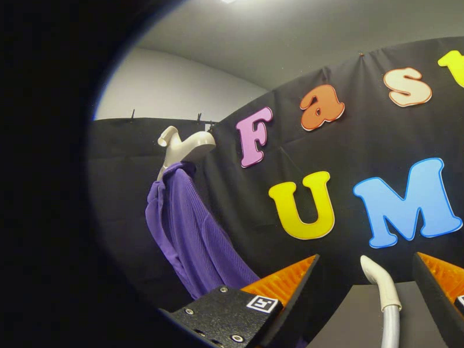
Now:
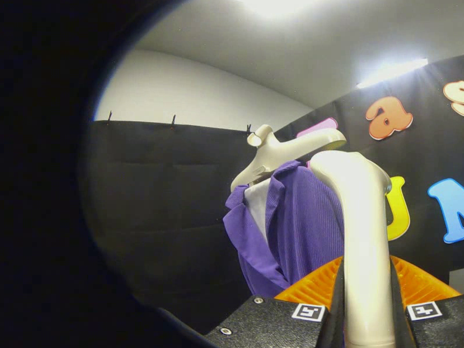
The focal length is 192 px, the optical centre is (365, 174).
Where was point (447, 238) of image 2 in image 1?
[373, 243]
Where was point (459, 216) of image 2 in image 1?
[385, 220]
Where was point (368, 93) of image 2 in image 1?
[307, 81]
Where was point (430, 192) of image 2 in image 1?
[356, 190]
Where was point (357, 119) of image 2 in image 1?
[293, 108]
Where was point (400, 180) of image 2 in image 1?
[325, 175]
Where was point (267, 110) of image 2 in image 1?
[228, 97]
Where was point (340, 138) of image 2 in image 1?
[208, 141]
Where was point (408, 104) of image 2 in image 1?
[343, 93]
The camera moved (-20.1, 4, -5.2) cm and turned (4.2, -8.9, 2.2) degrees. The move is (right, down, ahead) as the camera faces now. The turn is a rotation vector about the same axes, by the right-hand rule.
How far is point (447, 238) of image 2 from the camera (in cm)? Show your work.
Same point in image 1: (373, 243)
Lens distortion: too large to triangulate
Estimated depth ~ 69.6 cm
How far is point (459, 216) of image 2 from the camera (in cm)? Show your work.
Same point in image 1: (385, 220)
Lens distortion: too large to triangulate
Estimated depth ~ 69.4 cm
